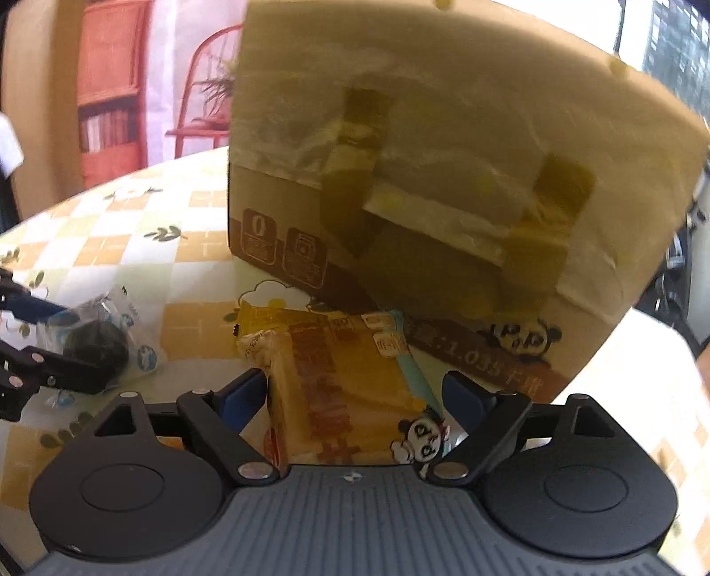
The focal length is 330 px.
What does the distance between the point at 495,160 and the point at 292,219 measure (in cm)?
14.2

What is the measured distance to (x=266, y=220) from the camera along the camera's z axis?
0.241 metres

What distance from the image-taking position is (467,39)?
0.384 ft

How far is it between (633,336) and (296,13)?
48.7 centimetres

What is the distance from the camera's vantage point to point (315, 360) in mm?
149

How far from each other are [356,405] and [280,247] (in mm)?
149

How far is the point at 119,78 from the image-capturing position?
1.974 feet

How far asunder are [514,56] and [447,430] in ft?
0.583

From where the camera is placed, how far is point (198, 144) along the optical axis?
90.0 centimetres

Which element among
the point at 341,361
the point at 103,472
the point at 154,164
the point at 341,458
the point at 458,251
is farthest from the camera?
the point at 154,164

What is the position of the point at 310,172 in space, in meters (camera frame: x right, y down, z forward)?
(-0.026, -0.077, 0.201)

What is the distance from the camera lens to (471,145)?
0.487 feet

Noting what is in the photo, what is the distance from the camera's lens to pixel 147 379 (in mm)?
170

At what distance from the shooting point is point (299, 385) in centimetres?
14.1

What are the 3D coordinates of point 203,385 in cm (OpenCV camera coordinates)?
(-8.8, 5.5, 17.9)

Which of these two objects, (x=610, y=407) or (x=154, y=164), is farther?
(x=154, y=164)

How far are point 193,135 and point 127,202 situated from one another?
0.704 metres

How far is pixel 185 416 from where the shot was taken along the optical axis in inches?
2.98

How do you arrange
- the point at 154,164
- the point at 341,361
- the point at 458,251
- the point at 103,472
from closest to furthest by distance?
the point at 103,472 < the point at 341,361 < the point at 458,251 < the point at 154,164

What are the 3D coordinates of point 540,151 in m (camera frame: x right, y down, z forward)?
(0.093, -0.070, 0.133)

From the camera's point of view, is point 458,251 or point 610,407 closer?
point 458,251

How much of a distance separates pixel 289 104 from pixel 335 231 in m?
0.090
